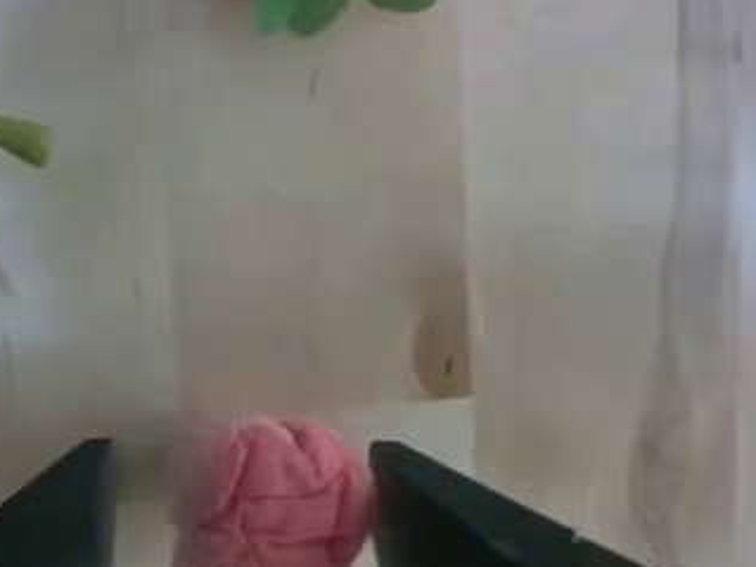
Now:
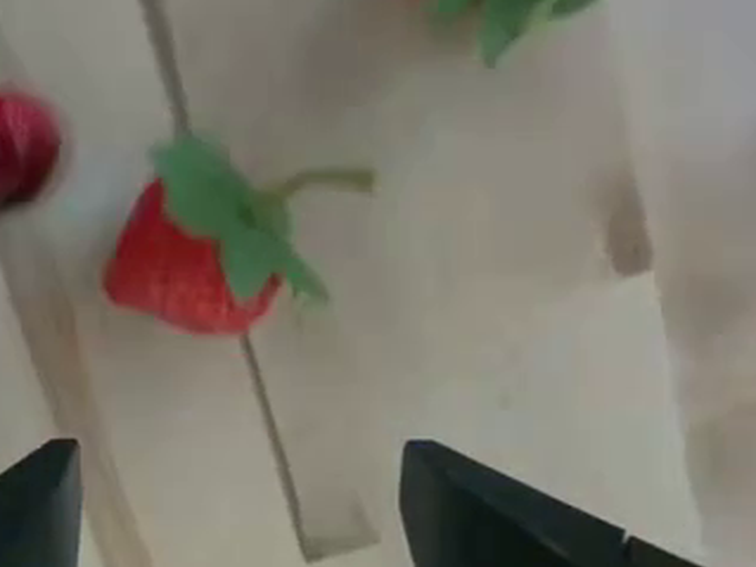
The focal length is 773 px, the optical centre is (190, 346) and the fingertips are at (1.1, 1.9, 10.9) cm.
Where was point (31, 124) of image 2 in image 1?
out of view
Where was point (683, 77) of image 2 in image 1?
[541, 143]
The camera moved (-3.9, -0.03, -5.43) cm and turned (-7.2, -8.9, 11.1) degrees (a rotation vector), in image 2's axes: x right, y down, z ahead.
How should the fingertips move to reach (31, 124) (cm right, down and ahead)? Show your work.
In image 1: out of view, so can't triangulate
Estimated depth ≈ 14.7 cm
Right of the camera = (x − centre x) × depth ÷ focal length = (31 − 190) × 14.7 ÷ 773 = -3.0 cm
Down from the camera = (y − centre y) × depth ÷ focal length = (124 − 346) × 14.7 ÷ 773 = -4.2 cm
Offset = (right, down, depth) − fingertips = (-3.0, -4.2, 14.7) − (1.1, 1.9, 10.9) = (-4.1, -6.1, 3.8) cm
Between the fingers? no
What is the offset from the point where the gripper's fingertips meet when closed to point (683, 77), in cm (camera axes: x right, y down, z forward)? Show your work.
In image 1: (541, 143)
Lens distortion: small
With the camera's turn undone = (541, 143) rotated by (7.2, 8.9, -11.1) degrees = (656, -75)
Disparity in y = -75 − 77 = -152 px
Pixels from centre = -75 − 346 = -421 px
Depth = (focal length × move down − pixels from centre × move ahead) ÷ disparity = (773 × (-0.03) − (-421) × (-5.43)) ÷ (-152) = (-23.19 − 2286.03) ÷ (-152) = -2309.22 ÷ (-152) = 15.2 cm
Right of the camera ≈ 9.8 cm
Down from the camera ≈ -5.4 cm
Offset = (right, down, depth) − fingertips = (9.8, -5.4, 15.2) − (1.1, 1.9, 10.9) = (8.7, -7.3, 4.3) cm
Between the fingers? no
